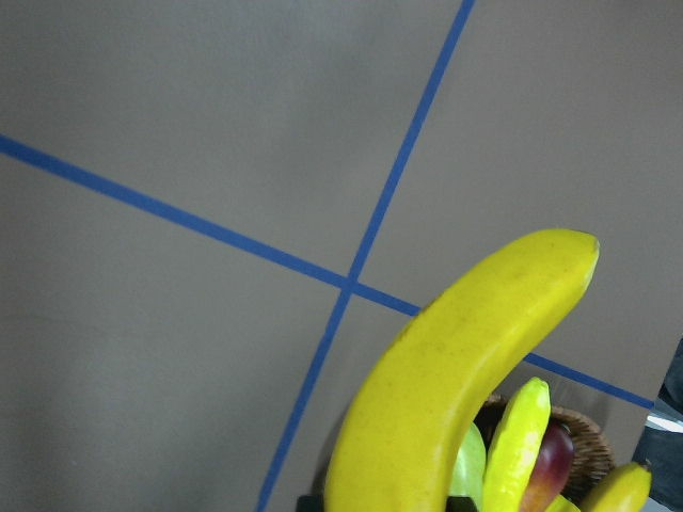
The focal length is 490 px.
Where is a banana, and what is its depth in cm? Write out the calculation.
Location: (411, 413)
Edge pixels: (398, 333), (489, 393)
Size in the image = sqrt((489 - 398)**2 + (393 - 333)**2) = 109 px
Real size ~ 2.8 cm
Depth = focal length * real size / size in the image = 490 * 2.8 / 109 = 12.6 cm
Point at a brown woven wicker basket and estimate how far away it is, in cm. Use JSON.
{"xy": [593, 456], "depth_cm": 48.0}
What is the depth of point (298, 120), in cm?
36.2
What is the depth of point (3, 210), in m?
0.306
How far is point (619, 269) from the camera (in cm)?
50.1
